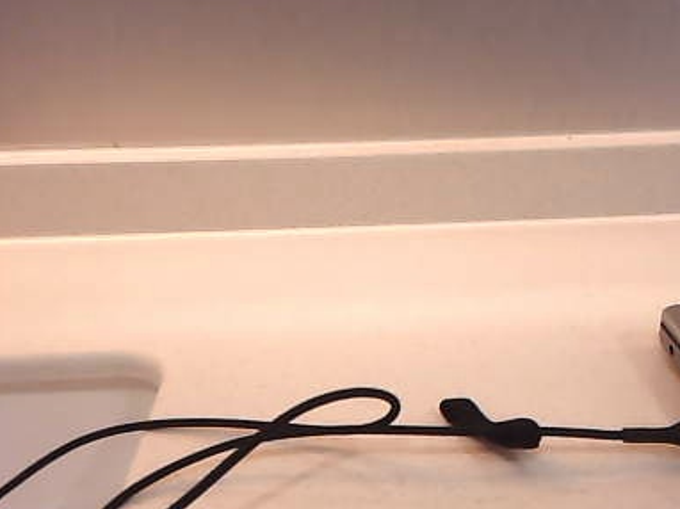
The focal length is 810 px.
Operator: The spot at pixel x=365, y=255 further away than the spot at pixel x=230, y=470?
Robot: Yes.
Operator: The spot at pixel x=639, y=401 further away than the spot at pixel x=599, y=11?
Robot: No.
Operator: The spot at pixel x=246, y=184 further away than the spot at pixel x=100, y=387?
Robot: Yes.
